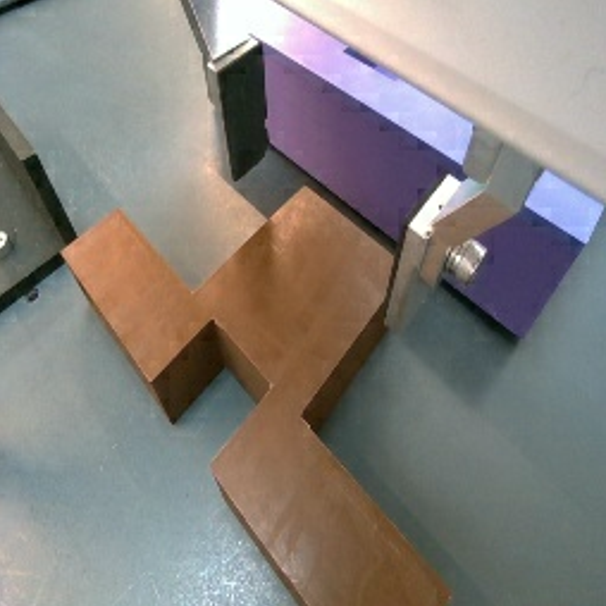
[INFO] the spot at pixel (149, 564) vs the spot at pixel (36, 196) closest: spot at pixel (149, 564)
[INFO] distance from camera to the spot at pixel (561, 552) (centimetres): 13.9
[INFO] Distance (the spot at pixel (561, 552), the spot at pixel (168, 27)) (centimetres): 38.2
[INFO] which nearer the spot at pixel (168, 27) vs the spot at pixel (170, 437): spot at pixel (170, 437)
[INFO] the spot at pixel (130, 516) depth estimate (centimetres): 14.3
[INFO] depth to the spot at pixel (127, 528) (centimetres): 14.1
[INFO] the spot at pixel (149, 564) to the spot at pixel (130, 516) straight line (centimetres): 1.6
